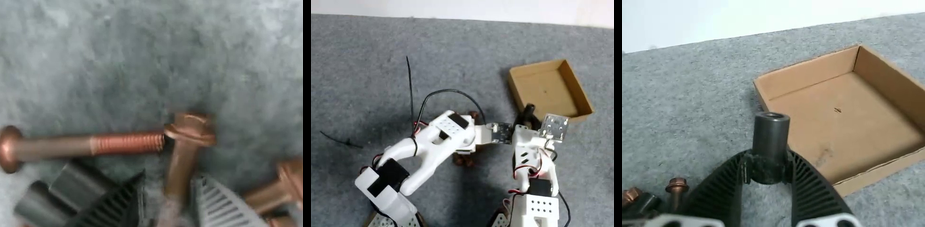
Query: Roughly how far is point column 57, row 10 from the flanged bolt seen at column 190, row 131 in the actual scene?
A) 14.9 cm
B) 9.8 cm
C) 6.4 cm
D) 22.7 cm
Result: C)
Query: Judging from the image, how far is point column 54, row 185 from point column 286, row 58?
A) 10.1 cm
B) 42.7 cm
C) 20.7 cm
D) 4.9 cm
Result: A)
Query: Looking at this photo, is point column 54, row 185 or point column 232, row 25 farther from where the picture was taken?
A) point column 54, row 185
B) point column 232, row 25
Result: A)
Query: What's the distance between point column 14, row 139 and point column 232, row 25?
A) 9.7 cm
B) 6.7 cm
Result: A)
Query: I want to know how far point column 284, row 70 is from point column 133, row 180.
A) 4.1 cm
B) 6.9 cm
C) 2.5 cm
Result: B)
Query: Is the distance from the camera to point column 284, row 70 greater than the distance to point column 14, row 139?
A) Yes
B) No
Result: B)
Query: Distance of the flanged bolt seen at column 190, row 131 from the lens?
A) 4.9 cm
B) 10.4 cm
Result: B)
